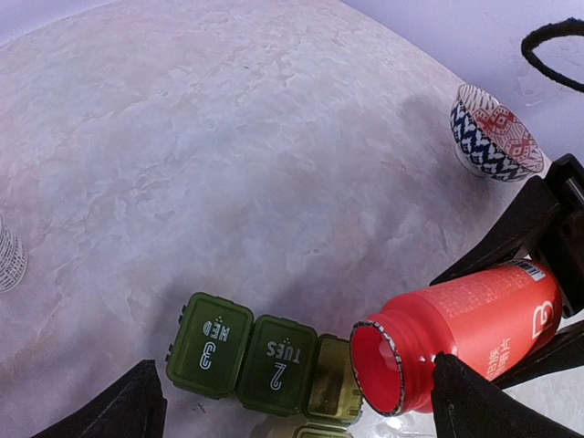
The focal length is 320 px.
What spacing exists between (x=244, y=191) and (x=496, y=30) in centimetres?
53.6

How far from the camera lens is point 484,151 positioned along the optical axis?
242 millimetres

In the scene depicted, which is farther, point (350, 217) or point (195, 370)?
point (350, 217)

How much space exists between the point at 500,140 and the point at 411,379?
32.2 cm

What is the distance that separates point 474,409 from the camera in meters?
0.065

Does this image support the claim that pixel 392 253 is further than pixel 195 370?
Yes

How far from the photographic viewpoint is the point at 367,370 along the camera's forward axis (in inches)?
4.76

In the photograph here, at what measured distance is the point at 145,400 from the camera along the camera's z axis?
0.082 metres

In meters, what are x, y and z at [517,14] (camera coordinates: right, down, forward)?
(0.378, -0.345, 0.370)

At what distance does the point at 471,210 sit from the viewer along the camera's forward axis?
0.258 m

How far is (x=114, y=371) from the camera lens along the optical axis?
4.86 inches

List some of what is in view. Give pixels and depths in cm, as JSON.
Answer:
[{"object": "marbled bench", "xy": [228, 137], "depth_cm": 22.1}, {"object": "glossy red plastic bottle", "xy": [456, 333], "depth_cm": 9.7}, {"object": "containers", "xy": [246, 351], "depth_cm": 12.4}]

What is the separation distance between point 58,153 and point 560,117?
0.695 meters

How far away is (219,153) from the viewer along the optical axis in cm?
21.0

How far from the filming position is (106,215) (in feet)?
0.536

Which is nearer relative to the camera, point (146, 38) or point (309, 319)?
point (309, 319)

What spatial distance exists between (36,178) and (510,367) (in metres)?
0.279

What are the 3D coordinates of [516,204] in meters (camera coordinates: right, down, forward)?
(0.107, -0.007, 0.129)
